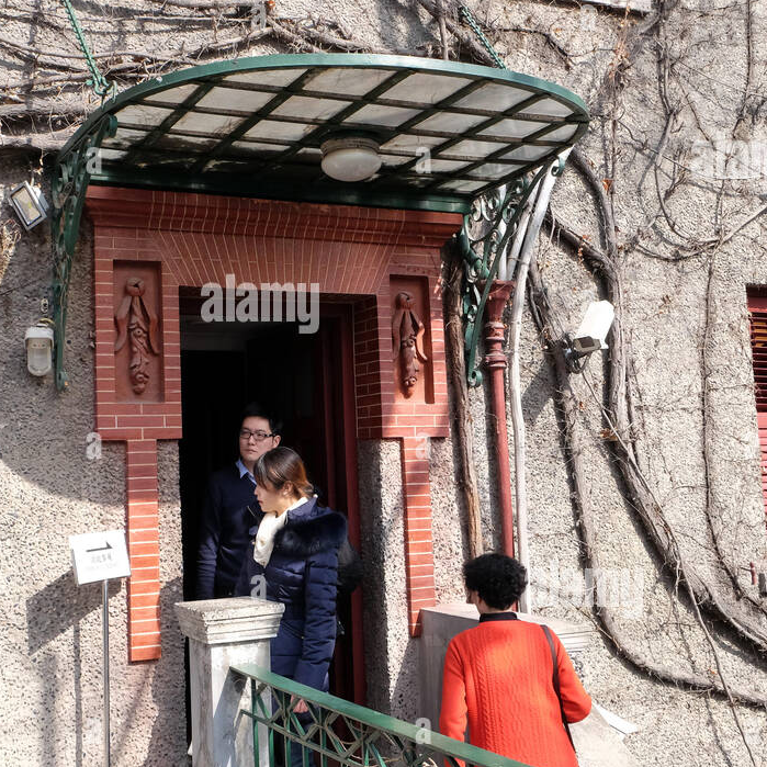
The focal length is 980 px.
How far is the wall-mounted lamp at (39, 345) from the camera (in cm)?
467.6
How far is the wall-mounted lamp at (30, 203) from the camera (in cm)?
482.8
